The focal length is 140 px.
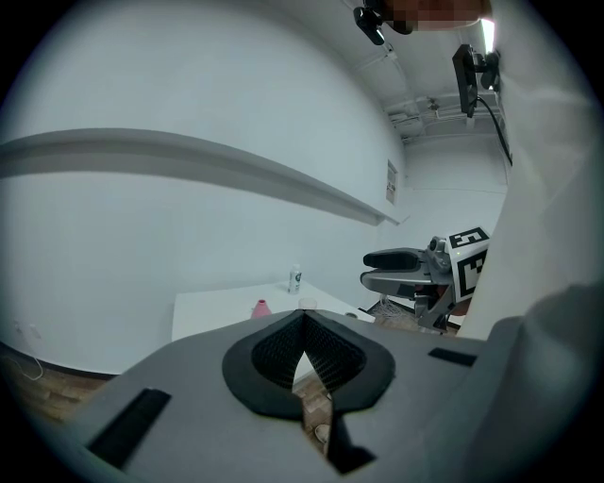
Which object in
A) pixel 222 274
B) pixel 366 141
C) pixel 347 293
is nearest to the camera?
pixel 222 274

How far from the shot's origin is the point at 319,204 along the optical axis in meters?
1.116

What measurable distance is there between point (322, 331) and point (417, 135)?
320.0 cm

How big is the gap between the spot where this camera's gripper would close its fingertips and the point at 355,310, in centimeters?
71.5

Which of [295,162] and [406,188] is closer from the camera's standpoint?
[295,162]

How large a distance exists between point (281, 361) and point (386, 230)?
2.256 m

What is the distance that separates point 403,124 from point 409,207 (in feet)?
4.550

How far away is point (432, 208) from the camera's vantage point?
1.814 metres

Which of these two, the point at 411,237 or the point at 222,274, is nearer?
the point at 222,274

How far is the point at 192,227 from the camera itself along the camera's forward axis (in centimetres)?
60.6

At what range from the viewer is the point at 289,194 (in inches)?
36.75

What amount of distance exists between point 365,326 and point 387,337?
1.6 centimetres

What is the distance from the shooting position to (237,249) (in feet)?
2.525

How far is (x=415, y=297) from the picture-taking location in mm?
167

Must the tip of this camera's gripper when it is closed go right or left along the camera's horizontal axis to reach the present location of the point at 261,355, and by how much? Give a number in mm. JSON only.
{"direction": "left", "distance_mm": 31}

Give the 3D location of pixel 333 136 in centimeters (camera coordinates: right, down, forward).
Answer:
(20.9, -79.0, 92.1)

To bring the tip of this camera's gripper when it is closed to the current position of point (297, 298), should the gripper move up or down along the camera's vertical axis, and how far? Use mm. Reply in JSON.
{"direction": "down", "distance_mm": 273}

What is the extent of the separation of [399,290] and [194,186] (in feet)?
2.854

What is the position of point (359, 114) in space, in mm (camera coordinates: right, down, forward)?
(534, -1271, 1098)

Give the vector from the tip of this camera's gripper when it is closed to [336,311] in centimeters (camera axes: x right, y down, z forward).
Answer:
(14.7, 30.9, 56.0)

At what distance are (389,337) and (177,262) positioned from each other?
86.3 cm

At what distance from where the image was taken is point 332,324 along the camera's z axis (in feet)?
0.272

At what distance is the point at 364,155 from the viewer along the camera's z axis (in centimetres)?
121.4

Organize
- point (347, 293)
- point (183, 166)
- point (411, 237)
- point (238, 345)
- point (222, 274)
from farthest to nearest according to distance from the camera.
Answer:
point (411, 237)
point (347, 293)
point (222, 274)
point (183, 166)
point (238, 345)

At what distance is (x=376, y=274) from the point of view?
191 mm

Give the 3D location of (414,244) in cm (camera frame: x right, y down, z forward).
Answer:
(178.4, 6.7, 199.9)

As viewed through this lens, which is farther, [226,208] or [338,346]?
[226,208]
